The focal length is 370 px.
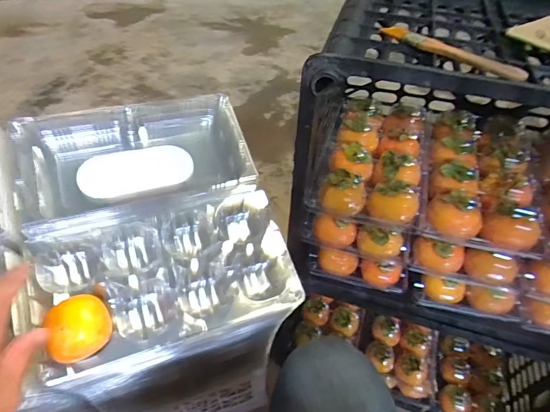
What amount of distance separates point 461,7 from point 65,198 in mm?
536

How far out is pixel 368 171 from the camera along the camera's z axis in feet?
1.675

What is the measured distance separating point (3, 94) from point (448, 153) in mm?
1719

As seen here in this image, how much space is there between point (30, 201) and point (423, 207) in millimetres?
445

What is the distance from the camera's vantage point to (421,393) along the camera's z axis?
0.740 m

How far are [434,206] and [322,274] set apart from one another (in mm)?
184

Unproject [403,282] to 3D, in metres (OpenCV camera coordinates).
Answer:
(0.182, 0.109, 0.529)

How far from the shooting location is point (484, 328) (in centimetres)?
51.6

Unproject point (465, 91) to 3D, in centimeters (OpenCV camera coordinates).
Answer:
(15.9, -9.6, 31.6)

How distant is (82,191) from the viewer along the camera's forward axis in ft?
1.430

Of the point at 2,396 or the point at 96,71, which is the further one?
the point at 96,71

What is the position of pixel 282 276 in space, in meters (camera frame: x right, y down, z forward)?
(0.009, 0.079, 0.419)

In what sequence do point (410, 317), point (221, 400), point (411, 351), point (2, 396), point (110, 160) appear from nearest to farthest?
1. point (2, 396)
2. point (110, 160)
3. point (410, 317)
4. point (221, 400)
5. point (411, 351)

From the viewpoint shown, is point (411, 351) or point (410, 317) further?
point (411, 351)

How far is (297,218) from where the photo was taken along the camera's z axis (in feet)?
1.580

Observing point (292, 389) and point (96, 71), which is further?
point (96, 71)

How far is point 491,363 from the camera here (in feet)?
2.611

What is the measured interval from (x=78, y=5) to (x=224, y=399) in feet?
8.023

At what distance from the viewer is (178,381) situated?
550 mm

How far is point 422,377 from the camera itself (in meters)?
0.705

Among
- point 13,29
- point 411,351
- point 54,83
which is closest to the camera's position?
point 411,351

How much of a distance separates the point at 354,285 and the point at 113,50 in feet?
5.877

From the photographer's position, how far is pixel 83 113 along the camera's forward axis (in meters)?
0.453
